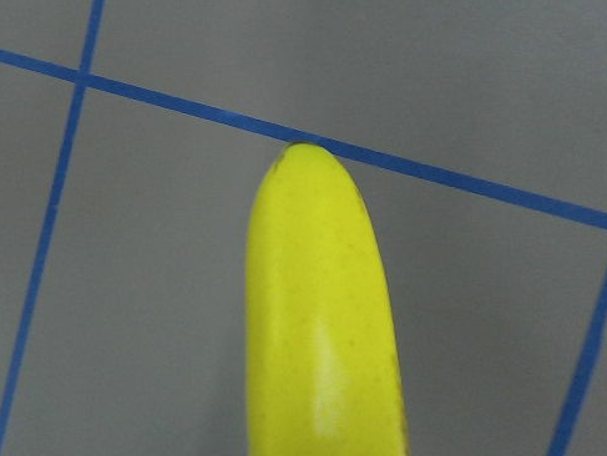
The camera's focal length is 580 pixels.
- Give the depth of pixel (581, 173) relative to the camera. (in cm) Reply in plain English.
- From where the picture was taken, pixel (581, 173) is about 36.2 cm away.
- If I'm looking through this camera, how far away is pixel (77, 232), in cm? Reply in plain English.
- Pixel (77, 232) has a depth from the camera of 44.8 cm.
- Compute the depth of pixel (193, 13) in camera coordinates. (in cm) Reply in plain English.
- As far as I can tell, pixel (193, 13) is 41.7 cm from the camera.
- What's the z-distance of pixel (529, 39) from the camera, in cm? Reply in plain English.
- The range from the camera to pixel (529, 39) is 36.5 cm.
- What's the distance from my viewpoint to pixel (367, 75), in cm? Reply in plain English.
- Pixel (367, 75) appears at a camera distance of 39.0 cm.
- What's the camera's distance to pixel (525, 445), in cm? Reply in plain English.
- As far as I can tell, pixel (525, 445) is 37.8 cm from the camera.
